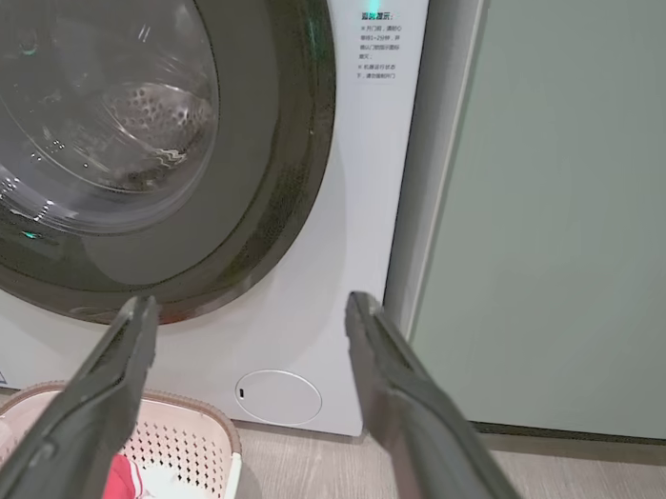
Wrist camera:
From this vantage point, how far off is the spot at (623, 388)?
580 mm

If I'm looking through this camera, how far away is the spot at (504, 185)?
434 mm

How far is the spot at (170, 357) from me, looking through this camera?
578 mm

